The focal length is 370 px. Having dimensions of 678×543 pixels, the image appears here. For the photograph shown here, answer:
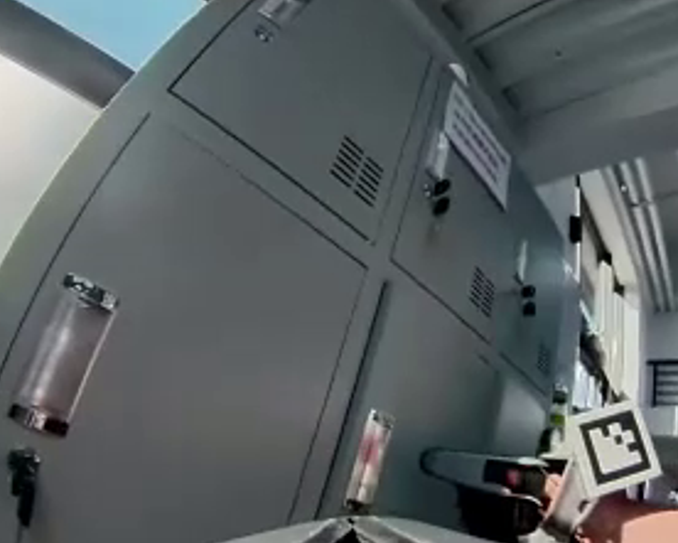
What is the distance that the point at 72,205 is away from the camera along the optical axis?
0.787 feet

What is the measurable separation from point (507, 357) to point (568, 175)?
1496mm

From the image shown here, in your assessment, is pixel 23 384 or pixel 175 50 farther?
pixel 175 50

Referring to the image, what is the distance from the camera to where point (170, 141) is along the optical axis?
298 mm

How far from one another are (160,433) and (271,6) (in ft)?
1.517

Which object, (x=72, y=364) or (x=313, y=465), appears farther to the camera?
(x=313, y=465)

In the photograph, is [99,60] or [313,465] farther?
[99,60]

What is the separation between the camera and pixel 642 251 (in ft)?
15.857

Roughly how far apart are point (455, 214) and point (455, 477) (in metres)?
0.398

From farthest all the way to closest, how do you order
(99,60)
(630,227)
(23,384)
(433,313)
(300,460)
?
1. (630,227)
2. (99,60)
3. (433,313)
4. (300,460)
5. (23,384)

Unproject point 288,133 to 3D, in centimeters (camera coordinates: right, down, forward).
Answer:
(-5.1, -14.3, 38.1)

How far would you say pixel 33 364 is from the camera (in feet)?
0.657

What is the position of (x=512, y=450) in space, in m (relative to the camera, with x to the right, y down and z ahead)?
(0.314, 0.313, 0.574)

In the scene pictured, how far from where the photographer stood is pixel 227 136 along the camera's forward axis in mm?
335

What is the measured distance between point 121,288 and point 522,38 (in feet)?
6.171

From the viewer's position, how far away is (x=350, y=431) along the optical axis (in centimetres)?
35.4

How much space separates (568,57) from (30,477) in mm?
2078

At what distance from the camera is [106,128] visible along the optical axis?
26.6cm

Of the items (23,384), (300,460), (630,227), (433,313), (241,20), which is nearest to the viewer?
(23,384)

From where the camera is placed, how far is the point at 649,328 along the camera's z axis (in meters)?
5.491

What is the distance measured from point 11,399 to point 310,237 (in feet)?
0.938

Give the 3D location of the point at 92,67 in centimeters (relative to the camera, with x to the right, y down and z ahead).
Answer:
(-67.8, -59.7, 90.3)

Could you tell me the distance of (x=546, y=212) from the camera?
0.853 meters
